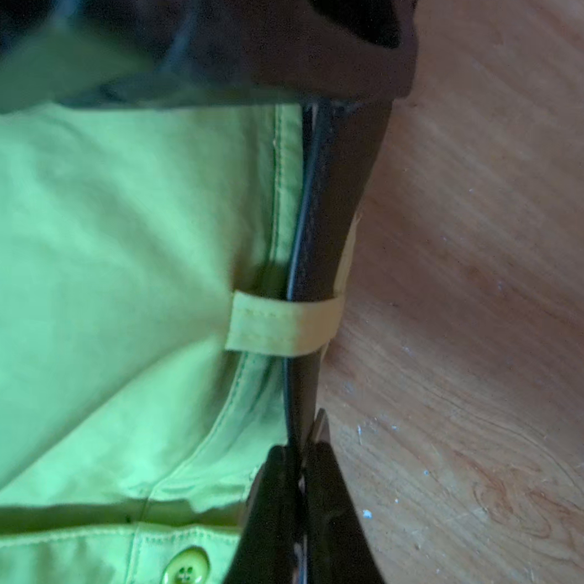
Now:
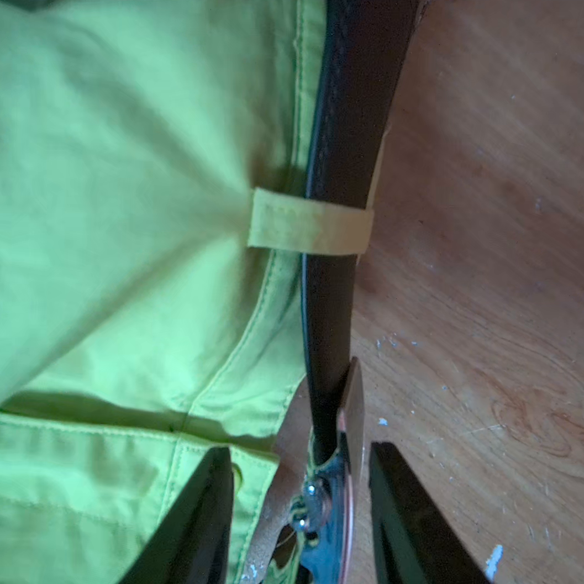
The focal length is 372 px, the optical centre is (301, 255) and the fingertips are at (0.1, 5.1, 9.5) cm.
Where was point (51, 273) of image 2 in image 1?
[9, 388]
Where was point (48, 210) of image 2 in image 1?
[10, 319]
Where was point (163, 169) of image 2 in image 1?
[140, 274]
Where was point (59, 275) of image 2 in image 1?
[19, 390]
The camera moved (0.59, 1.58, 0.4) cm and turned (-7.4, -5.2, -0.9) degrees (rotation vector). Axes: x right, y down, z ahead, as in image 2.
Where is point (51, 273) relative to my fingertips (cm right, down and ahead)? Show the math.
In image 1: (9, 388)
Lens distortion: small, but non-square pixels can throw off triangulation
Depth by eye: about 8.5 cm
Right of the camera = (x - centre x) * depth / focal length = (51 - 301) * 8.5 / 372 = -5.7 cm
Down from the camera = (y - centre y) * depth / focal length = (273 - 255) * 8.5 / 372 = 0.4 cm
Offset = (right, down, depth) - fingertips = (-5.7, 0.4, 8.5) - (0.1, 5.1, 9.5) = (-5.8, -4.7, -1.0) cm
Between the fingers? no
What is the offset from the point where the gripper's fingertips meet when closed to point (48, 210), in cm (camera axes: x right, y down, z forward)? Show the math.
In image 1: (10, 319)
Lens distortion: small, but non-square pixels can throw off triangulation
Depth by eye: about 8.1 cm
Right of the camera = (x - centre x) * depth / focal length = (48 - 301) * 8.1 / 372 = -5.5 cm
Down from the camera = (y - centre y) * depth / focal length = (210 - 255) * 8.1 / 372 = -1.0 cm
Offset = (right, down, depth) - fingertips = (-5.5, -1.0, 8.1) - (0.1, 5.1, 9.5) = (-5.6, -6.1, -1.4) cm
Between the fingers? no
